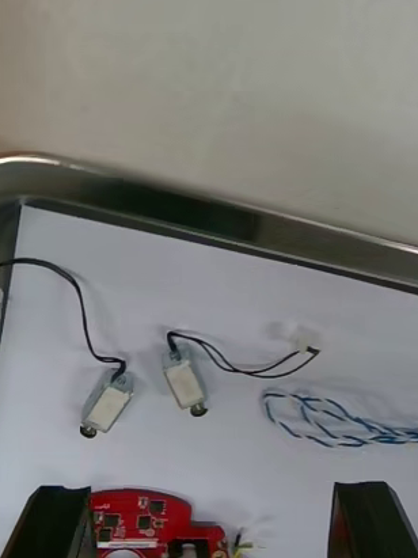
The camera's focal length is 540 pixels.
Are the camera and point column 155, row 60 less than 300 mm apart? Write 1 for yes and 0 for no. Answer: 1
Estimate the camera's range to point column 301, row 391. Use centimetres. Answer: Maybe 21.5 cm.
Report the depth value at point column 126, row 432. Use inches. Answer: It's roughly 8.4 in from the lens.
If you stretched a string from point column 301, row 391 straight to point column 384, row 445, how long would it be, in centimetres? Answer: Somewhere around 5.0 cm.
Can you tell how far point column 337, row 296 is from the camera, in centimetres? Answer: I'd estimate 19.9 cm.
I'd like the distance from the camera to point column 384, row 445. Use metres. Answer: I'd say 0.232 m.
